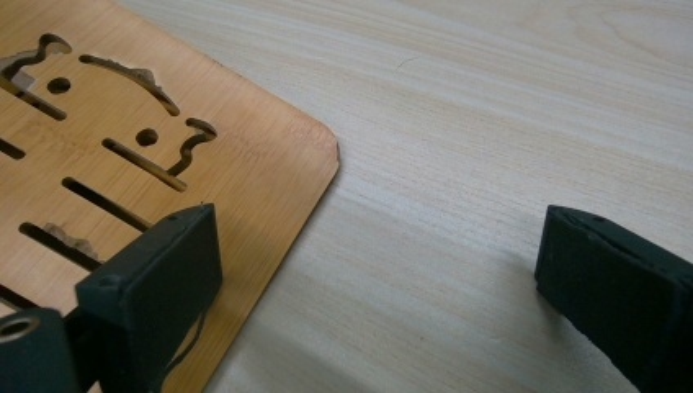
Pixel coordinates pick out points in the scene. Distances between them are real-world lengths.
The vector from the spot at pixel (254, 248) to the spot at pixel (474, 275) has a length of 6.4 centimeters.
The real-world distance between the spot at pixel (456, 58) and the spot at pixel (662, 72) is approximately 7.4 centimeters.
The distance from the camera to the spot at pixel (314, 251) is 10.8 centimeters.
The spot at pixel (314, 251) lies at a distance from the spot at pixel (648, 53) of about 14.7 centimeters.
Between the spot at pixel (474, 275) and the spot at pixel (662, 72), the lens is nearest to the spot at pixel (474, 275).
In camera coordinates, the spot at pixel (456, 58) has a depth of 14.3 centimeters.
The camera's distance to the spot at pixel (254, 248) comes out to 10.4 centimeters.
